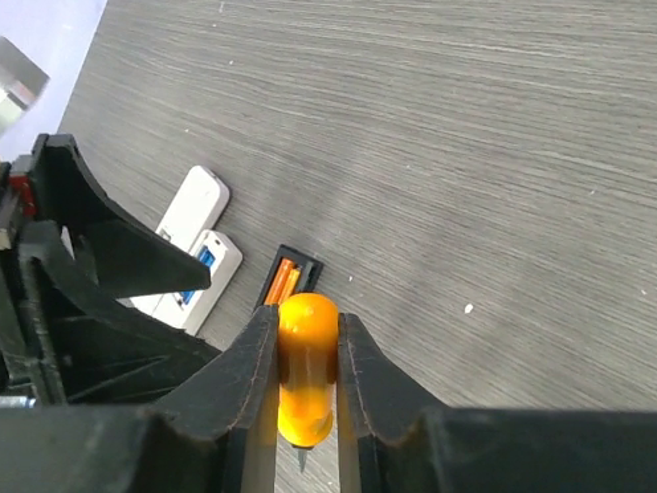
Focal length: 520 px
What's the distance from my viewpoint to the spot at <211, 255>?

0.388 meters

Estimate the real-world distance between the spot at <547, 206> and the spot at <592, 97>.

0.059 meters

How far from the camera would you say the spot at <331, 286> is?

0.337 meters

